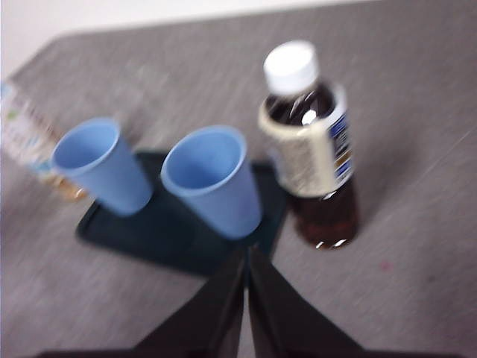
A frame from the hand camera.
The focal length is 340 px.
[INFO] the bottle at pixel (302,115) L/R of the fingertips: right
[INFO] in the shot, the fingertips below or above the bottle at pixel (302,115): below
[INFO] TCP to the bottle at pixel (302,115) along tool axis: 10.9 cm
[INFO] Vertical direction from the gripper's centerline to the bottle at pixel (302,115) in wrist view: up
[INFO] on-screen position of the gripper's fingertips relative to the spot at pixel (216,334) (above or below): above
